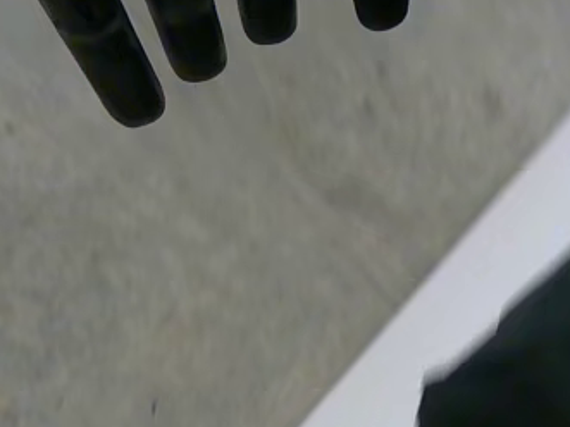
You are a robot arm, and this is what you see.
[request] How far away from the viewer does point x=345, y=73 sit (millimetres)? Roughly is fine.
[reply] 612mm.
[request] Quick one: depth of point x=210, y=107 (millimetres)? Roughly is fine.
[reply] 569mm.
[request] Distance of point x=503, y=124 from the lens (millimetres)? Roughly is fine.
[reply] 663mm.
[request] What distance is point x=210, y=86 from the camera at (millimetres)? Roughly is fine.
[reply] 571mm.
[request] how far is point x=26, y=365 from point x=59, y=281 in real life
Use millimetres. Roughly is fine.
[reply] 63mm.
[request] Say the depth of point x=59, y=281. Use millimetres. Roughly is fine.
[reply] 519mm.
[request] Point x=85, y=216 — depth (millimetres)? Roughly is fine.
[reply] 530mm.
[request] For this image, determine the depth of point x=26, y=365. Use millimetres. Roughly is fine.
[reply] 506mm.
